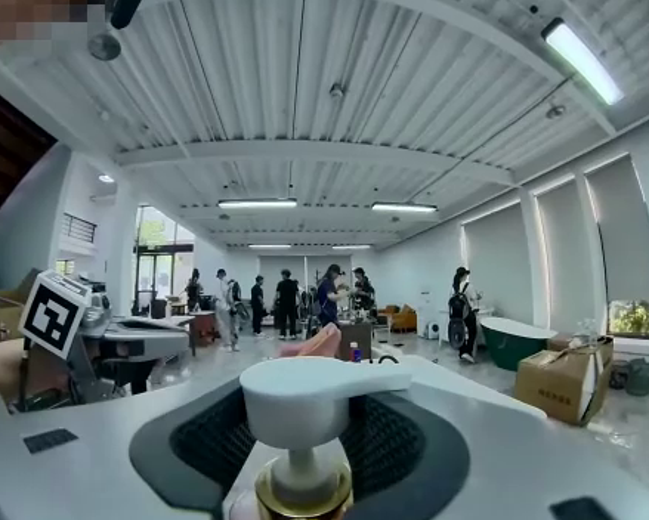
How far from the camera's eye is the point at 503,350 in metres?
2.705

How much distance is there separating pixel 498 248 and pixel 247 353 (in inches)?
202.47

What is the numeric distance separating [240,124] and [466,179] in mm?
3429

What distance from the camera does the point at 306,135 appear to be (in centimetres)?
223.3

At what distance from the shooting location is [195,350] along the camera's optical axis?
12.712ft

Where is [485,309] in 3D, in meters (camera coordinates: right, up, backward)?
(2.963, -0.896, -3.615)

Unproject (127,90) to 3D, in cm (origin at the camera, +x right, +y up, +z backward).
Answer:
(-162.6, 145.5, -119.0)

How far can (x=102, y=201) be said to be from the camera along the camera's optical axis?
581.2cm

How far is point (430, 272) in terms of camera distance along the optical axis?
540.3 cm

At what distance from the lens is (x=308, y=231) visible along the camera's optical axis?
5.636 meters

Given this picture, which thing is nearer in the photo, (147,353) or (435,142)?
(147,353)

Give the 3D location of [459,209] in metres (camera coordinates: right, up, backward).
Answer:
(2.761, 1.033, -4.193)

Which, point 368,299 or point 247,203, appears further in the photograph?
point 368,299

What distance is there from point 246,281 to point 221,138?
13.417 ft

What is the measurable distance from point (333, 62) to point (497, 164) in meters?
2.833

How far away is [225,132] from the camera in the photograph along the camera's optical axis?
2.033 meters

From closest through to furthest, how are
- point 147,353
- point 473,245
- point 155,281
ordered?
point 147,353, point 473,245, point 155,281

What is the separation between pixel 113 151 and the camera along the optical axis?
70.15 inches

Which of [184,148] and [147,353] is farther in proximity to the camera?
[184,148]

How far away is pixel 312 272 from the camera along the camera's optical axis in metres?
5.972

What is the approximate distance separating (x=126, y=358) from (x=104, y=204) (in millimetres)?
9856

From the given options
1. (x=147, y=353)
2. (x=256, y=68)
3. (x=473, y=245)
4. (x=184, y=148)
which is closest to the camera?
(x=147, y=353)

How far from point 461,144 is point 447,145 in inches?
7.44
